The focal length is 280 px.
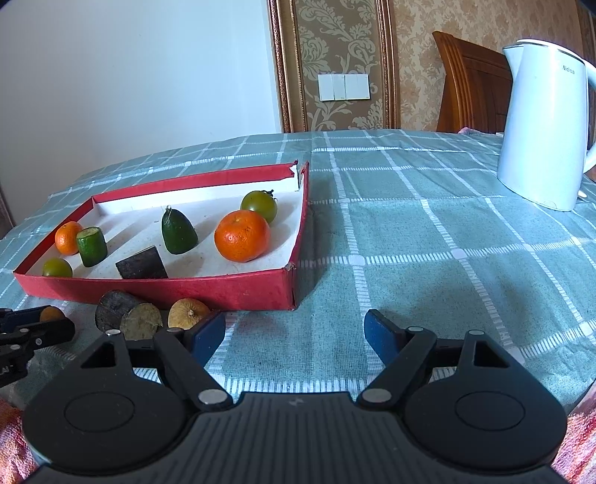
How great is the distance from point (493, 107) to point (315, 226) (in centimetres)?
113.4

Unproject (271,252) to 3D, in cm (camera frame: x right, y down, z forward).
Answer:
(-1.9, 0.3, 22.9)

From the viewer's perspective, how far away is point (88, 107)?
667 mm

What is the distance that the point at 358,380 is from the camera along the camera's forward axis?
0.433ft

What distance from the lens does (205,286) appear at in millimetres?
163

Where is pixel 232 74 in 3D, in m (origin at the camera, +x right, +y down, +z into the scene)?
(-0.199, -0.556, 0.752)

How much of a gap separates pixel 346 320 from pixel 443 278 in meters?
0.084

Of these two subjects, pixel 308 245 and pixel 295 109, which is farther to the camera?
pixel 295 109

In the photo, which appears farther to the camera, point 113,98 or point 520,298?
point 113,98

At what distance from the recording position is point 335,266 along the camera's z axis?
21.1 centimetres

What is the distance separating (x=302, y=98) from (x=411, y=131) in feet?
1.205

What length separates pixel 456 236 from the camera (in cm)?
22.7

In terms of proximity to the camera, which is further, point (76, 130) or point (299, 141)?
point (76, 130)

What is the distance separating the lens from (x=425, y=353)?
2.90 inches

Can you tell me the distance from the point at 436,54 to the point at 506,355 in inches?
46.61

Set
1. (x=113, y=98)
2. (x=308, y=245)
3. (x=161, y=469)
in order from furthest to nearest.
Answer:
(x=113, y=98)
(x=308, y=245)
(x=161, y=469)

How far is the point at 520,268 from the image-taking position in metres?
0.180

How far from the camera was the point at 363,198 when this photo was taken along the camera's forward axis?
30.1 centimetres

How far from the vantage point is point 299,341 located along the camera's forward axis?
15.7cm

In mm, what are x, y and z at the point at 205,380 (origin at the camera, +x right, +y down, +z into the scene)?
(-23, 33, 63)

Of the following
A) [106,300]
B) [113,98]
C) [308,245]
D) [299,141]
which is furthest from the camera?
[113,98]

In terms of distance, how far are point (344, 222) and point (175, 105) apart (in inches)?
31.27

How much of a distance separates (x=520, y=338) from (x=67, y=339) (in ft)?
1.048
